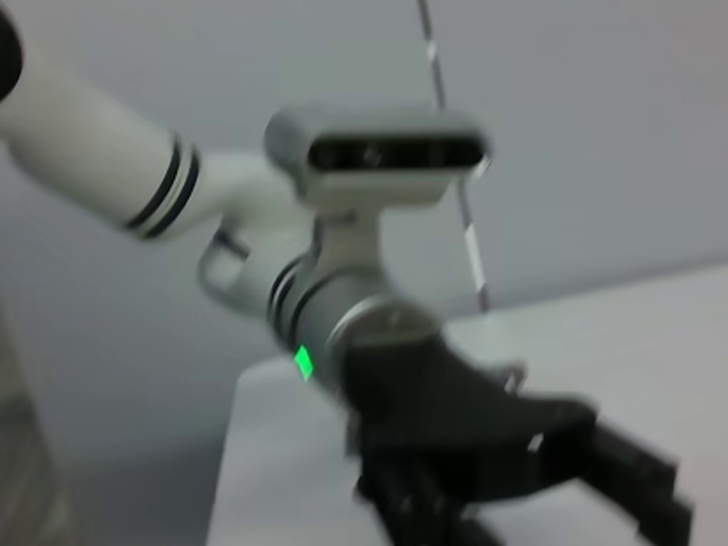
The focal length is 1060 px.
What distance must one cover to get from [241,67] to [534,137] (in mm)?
235

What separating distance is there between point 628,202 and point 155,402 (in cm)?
42.2

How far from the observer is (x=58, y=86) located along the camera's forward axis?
50.7 cm

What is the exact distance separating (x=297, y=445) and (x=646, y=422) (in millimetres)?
225

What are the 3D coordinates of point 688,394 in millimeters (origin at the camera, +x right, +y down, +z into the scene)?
(200, 75, 666)

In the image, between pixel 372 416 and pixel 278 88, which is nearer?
pixel 372 416

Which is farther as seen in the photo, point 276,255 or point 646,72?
point 646,72

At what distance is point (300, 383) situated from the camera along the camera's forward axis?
80.9 cm

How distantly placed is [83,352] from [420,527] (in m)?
0.554

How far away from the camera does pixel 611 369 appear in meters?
0.719

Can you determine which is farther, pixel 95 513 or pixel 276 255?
pixel 95 513

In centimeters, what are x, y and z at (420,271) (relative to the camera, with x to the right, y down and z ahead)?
(4.6, -0.1, 87.1)

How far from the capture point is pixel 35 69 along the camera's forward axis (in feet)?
1.632

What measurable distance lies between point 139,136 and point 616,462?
0.285m

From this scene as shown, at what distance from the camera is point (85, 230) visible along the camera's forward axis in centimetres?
84.4

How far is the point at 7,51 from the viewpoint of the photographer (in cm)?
48.0

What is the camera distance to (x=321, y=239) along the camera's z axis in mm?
528

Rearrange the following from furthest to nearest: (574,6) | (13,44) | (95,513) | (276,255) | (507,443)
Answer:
(95,513), (574,6), (276,255), (13,44), (507,443)

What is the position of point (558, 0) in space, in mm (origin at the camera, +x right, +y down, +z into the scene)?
(146, -205, 801)

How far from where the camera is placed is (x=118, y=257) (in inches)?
33.52

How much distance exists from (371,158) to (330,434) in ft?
0.915

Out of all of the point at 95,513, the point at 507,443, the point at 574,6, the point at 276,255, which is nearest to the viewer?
the point at 507,443

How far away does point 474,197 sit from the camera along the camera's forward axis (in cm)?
85.1
